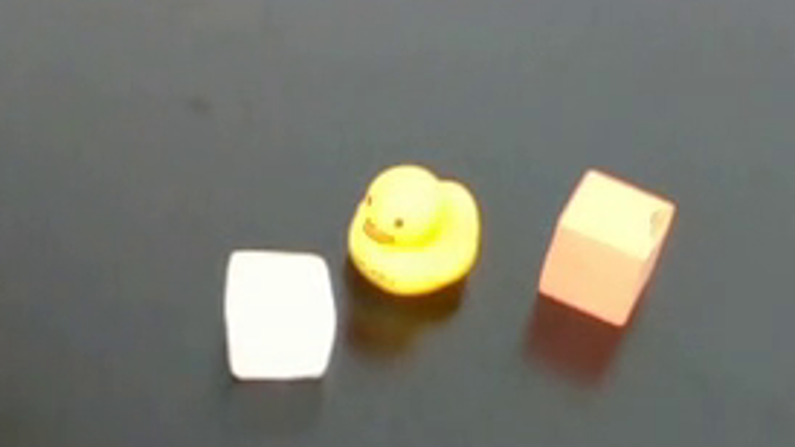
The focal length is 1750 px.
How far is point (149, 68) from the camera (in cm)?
66.6
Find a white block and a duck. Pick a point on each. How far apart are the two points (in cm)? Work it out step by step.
White block: pixel (277, 312), depth ≈ 58.8 cm
Duck: pixel (410, 230), depth ≈ 61.3 cm
Offset across the image ≈ 5.3 cm
Depth offset = 61.3 − 58.8 = 2.5 cm
Straight-line distance = √(offset across the image² + depth offset²) = √(5.3² + 2.5²) = 5.9 cm
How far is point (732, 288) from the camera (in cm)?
65.8
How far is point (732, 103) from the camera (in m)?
0.735
